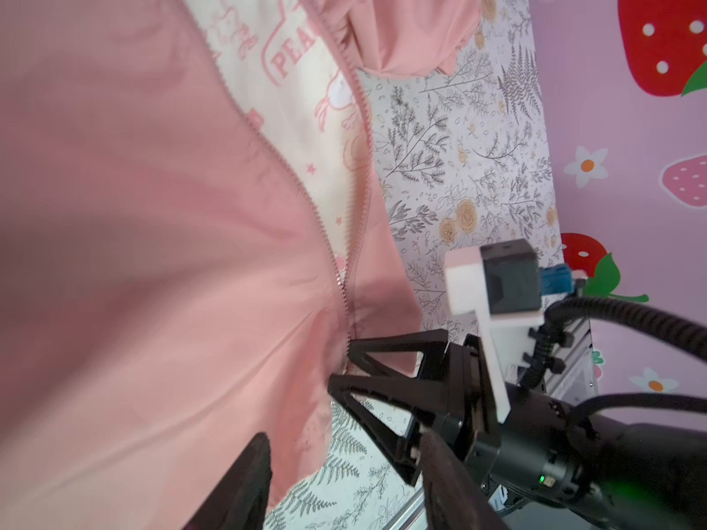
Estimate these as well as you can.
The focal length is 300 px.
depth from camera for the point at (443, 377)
213 millimeters
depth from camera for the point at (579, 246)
552 millimeters
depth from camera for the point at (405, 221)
308 millimeters
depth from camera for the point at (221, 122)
174 millimeters
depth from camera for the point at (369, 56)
251 millimeters
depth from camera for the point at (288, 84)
180 millimeters
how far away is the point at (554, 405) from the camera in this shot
185 millimeters
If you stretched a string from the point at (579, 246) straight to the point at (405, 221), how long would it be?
435 millimeters
